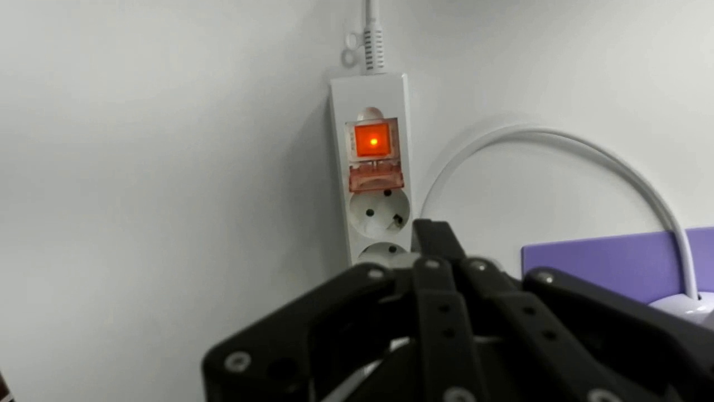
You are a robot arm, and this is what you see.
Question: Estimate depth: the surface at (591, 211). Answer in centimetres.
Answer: 31.4 cm.

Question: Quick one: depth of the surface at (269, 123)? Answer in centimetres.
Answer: 30.5 cm.

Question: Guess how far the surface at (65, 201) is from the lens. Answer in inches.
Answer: 12.8 in.

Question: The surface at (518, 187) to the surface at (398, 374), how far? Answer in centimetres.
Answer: 25.8 cm.

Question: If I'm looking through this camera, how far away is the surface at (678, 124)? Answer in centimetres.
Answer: 29.4 cm.

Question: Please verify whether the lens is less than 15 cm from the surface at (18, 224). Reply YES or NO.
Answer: NO.

